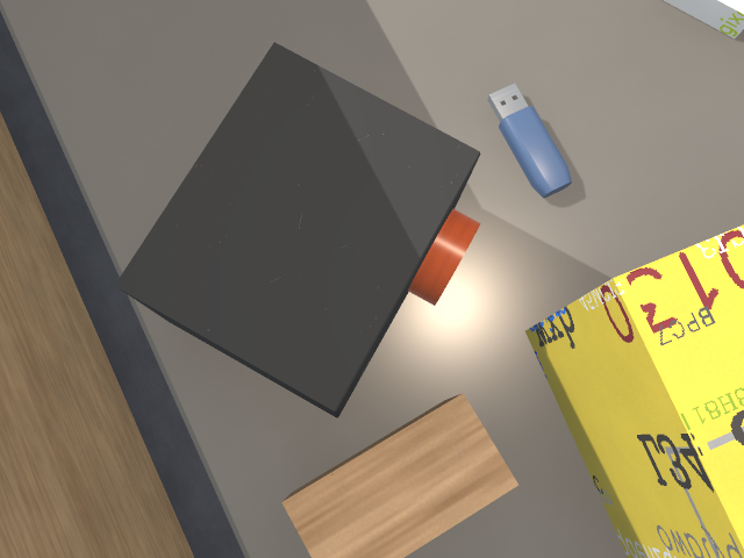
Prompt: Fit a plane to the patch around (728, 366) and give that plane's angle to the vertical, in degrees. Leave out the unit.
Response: 90

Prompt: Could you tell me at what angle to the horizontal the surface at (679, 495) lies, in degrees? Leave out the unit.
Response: 90

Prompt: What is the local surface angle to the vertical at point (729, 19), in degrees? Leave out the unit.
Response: 0

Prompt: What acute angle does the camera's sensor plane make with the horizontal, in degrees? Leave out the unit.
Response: 12

